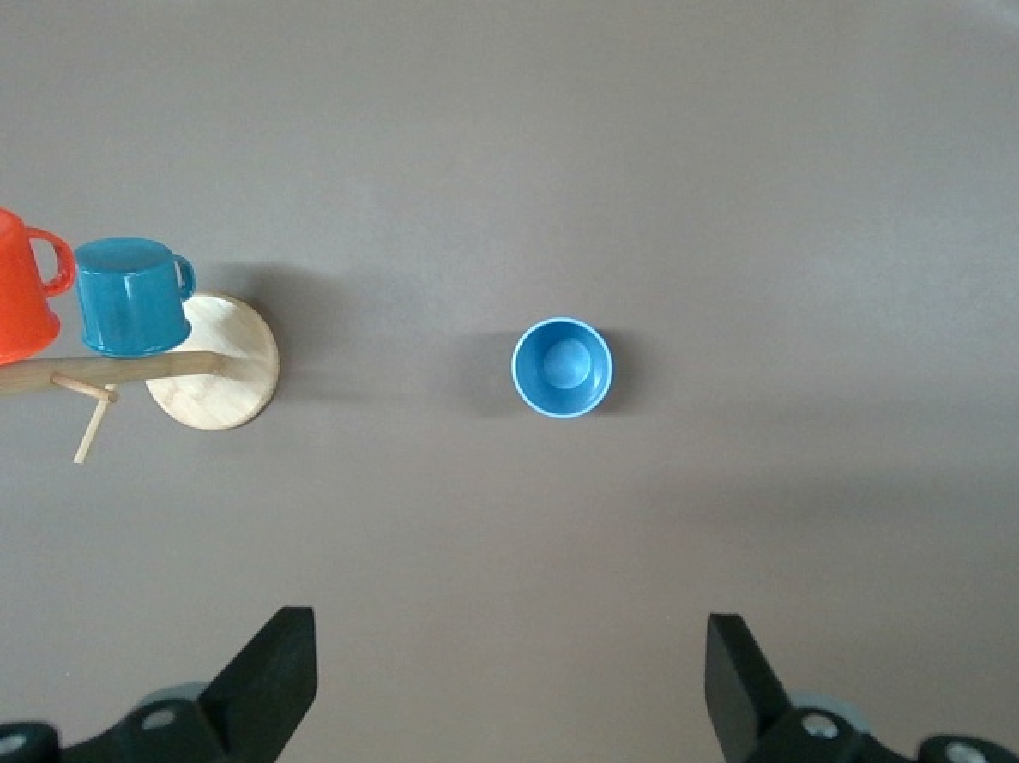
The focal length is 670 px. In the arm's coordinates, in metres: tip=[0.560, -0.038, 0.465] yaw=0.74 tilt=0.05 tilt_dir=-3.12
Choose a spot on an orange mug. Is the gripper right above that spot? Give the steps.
Orange mug: pixel (28, 323)
Spot straight below the gripper: (564, 439)
Gap right in the picture ~ -0.291 m
Gap up in the picture ~ 0.100 m
Picture right, in the arm's axes = (cos(yaw), sin(yaw)) = (cos(0.74), sin(0.74)) = (0.738, 0.674)
Picture up, in the arm's axes = (-sin(yaw), cos(yaw)) = (-0.674, 0.738)
Move = gap right * picture right + gap up * picture up = -0.291 * (0.738, 0.674) + 0.100 * (-0.674, 0.738) = (-0.282, -0.122) m
Goal = tip + move = (0.560, -0.038) + (-0.282, -0.122) = (0.278, -0.160) m
Length of the move = sqrt((-0.282)**2 + (-0.122)**2) = 0.307 m
Lined up (within 0.02 m)? 0.307 >= 0.02, so no
